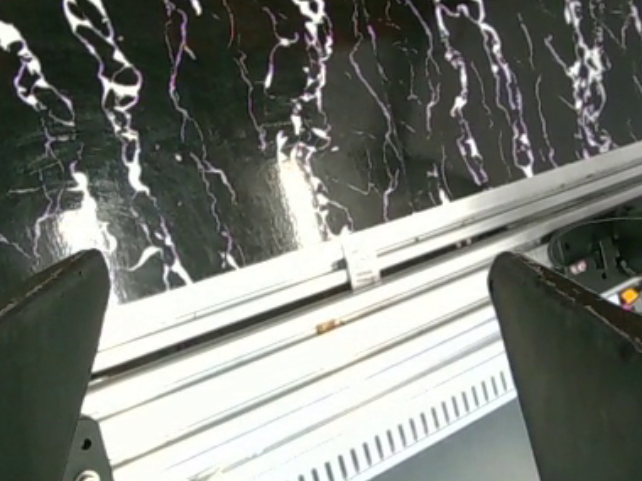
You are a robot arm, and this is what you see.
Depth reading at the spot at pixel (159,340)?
Depth: 417 mm.
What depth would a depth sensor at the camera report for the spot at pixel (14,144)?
It's 374 mm away.
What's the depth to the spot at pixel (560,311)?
The camera is 116 mm from the spot at pixel (560,311).
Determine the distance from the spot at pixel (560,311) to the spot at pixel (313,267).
That's roughly 362 mm.
